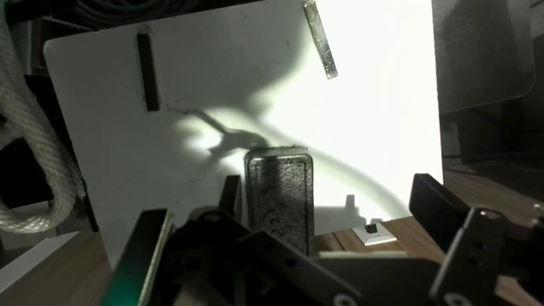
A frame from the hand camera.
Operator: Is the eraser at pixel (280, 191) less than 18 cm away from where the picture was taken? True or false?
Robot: false
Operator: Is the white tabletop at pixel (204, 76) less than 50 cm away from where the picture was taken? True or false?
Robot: true
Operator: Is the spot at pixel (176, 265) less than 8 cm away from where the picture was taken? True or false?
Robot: false
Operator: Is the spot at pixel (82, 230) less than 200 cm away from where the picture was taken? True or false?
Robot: true
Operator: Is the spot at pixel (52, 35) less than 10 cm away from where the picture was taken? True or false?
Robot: false
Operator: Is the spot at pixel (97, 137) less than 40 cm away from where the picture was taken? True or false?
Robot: true
